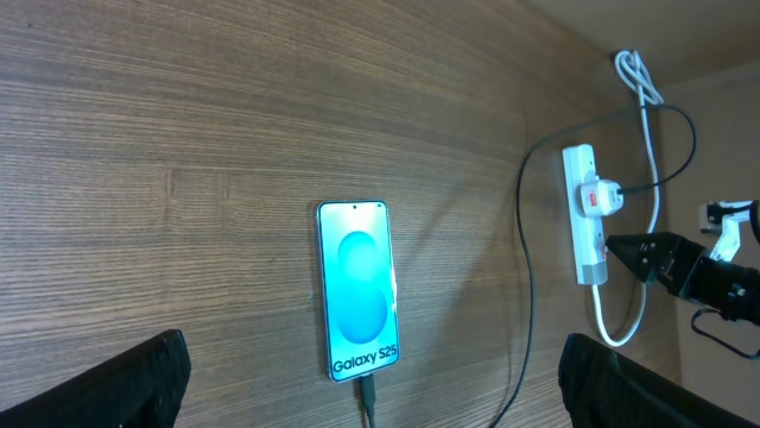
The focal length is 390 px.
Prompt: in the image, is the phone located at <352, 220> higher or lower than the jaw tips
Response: higher

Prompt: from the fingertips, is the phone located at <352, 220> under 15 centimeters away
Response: no

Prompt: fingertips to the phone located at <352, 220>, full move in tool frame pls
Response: left 2.4 centimeters, down 7.5 centimeters, forward 21.9 centimeters

